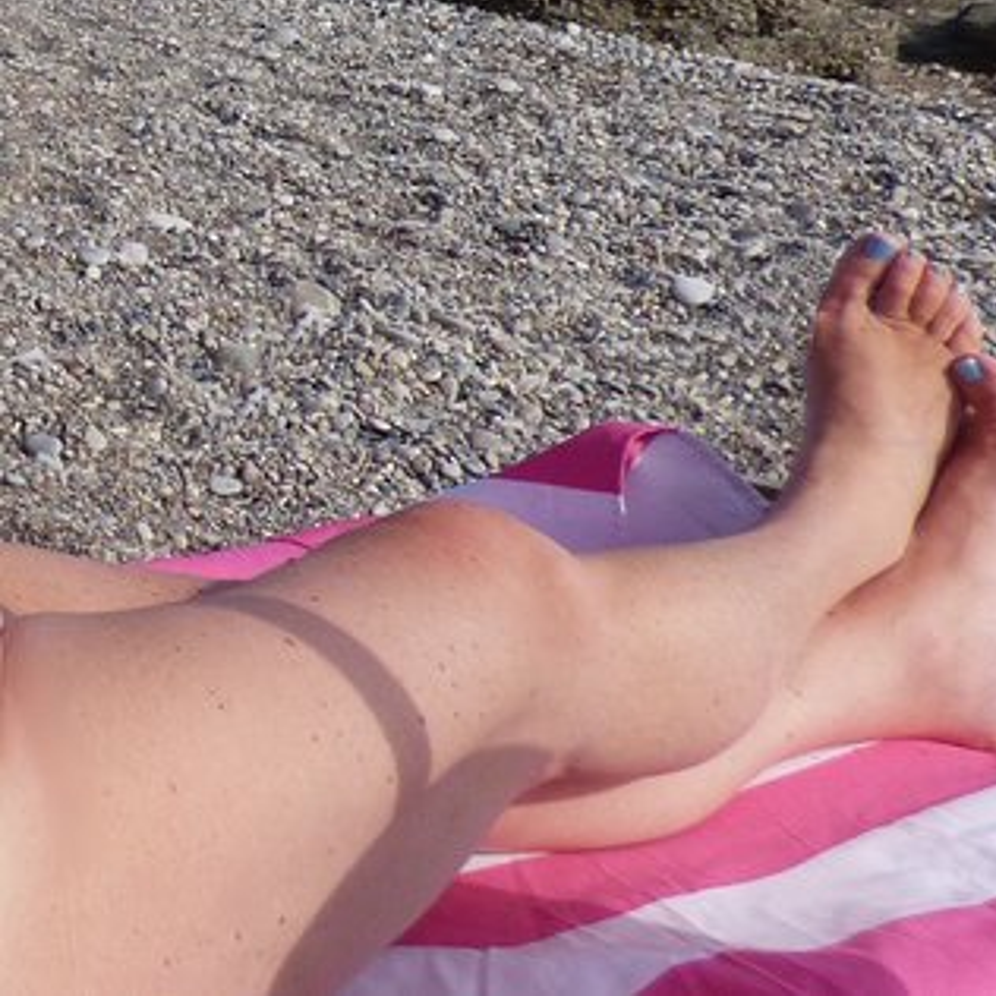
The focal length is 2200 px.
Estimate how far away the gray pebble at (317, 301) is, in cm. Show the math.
Edges: (289, 301), (339, 301)
Physical size ≈ 8.5 cm
Size in pixels = 339 - 289 = 50 px
Depth = focal length * physical size / size in pixels = 2200 * 8.5 / 50 = 374.0 cm
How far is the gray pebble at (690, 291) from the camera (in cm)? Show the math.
Edges: (671, 290), (715, 290)
Physical size ≈ 7.7 cm
Size in pixels = 715 - 671 = 44 px
Depth = focal length * physical size / size in pixels = 2200 * 7.7 / 44 = 385.0 cm
